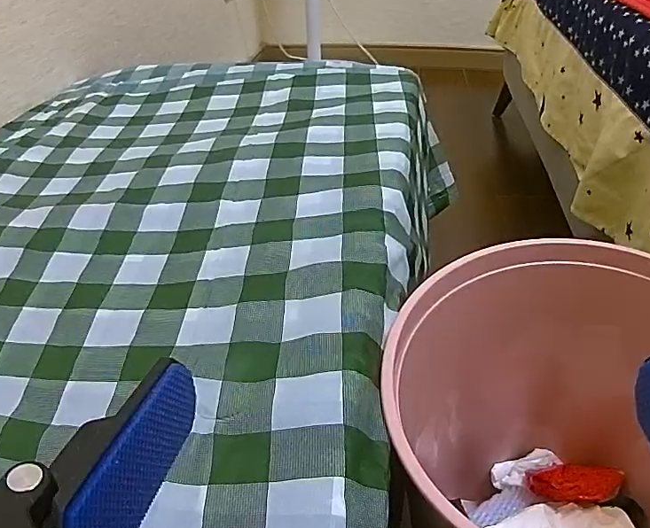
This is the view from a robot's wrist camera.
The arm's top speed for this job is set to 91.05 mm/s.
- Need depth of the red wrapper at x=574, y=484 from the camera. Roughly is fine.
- Maybe 39 cm.
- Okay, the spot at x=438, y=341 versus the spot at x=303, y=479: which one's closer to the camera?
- The spot at x=303, y=479 is in front.
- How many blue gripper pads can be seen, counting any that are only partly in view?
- Two blue gripper pads can be seen.
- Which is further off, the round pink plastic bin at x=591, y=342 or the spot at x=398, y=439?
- The round pink plastic bin at x=591, y=342 sits farther back.
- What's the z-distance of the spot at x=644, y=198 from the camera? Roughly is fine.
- Looks like 44 cm.
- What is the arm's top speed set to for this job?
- The arm's top speed is set to 91.05 mm/s.
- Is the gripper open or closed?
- The gripper is open.
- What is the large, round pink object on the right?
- A plastic trash bin
